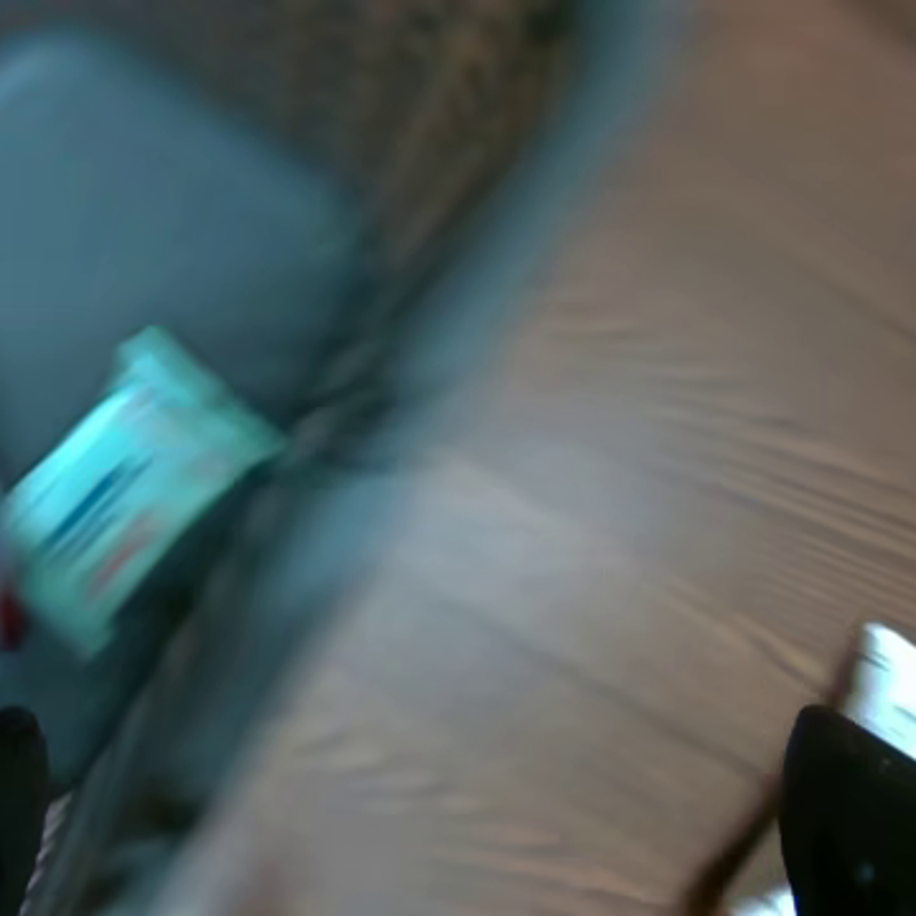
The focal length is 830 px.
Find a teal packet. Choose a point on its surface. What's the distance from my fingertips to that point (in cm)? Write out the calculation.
Where the fingertips would meet: at (391, 752), depth ≈ 9.5 cm
Teal packet: at (169, 444), depth ≈ 39.6 cm
Forward = object depth - fingertip depth = 39.6 - 9.5 = 30.1 cm
Right of the fingertips ≈ -10.9 cm
Down from the fingertips ≈ -4.1 cm
Distance = √(forward² + right² + down²) = √(30.1² + (-10.9)² + (-4.1)²) = 32.3 cm
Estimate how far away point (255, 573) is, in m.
0.443
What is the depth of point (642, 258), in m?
0.488
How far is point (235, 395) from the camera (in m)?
0.429
